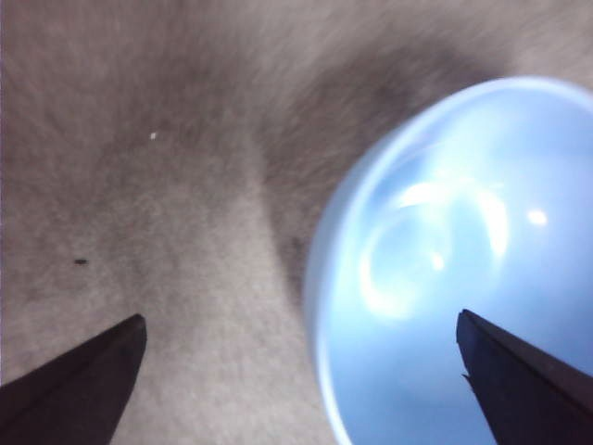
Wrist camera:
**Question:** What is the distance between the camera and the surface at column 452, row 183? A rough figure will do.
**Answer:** around 16 centimeters

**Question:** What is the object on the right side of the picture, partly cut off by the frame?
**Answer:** It is a bowl or a similar dish.

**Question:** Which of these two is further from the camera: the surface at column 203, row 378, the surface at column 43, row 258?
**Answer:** the surface at column 203, row 378

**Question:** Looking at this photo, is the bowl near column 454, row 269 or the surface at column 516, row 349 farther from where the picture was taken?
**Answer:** the bowl near column 454, row 269

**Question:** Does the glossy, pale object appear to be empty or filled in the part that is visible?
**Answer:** Empty

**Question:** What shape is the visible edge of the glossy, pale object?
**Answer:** The visible edge is smoothly curved.

